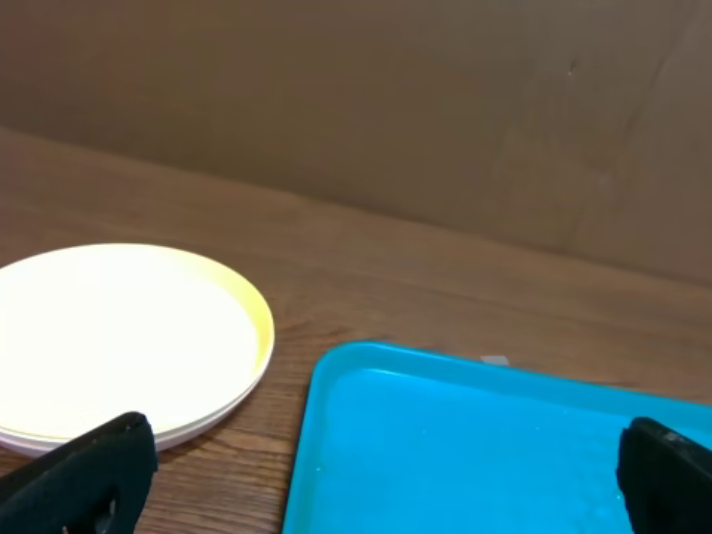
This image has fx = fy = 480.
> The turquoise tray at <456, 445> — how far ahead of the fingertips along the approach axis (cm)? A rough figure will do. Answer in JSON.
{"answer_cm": 17}
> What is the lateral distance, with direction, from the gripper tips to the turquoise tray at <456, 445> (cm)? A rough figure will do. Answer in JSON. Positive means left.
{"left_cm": -5}
